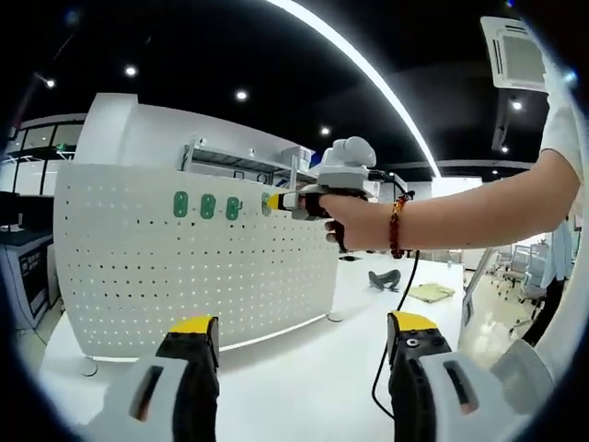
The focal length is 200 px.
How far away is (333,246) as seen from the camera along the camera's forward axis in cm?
57.7

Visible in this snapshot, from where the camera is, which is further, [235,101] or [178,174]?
[235,101]

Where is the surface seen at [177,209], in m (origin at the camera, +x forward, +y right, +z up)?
(0.285, -0.208, 0.028)

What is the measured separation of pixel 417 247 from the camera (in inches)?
7.06

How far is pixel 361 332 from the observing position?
474 mm

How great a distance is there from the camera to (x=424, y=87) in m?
1.78

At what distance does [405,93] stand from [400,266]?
249.4cm

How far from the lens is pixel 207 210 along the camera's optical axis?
1.064 feet

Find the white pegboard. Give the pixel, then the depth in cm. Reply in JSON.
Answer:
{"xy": [139, 267], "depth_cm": 24.1}

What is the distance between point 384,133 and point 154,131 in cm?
408.2

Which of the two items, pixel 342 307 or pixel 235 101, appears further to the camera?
pixel 235 101

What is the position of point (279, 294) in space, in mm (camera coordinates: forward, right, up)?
(450, -48, -165)

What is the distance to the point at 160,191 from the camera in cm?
26.2

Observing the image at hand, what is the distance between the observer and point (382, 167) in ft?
16.61

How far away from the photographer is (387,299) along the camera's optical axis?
72.2 centimetres

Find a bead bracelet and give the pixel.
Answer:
(395, 230)

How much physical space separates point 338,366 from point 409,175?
5.91m

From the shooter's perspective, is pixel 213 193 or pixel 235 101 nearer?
pixel 213 193

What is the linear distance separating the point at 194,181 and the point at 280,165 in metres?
2.52

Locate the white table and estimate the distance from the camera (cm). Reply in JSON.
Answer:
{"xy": [305, 368], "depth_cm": 32.5}
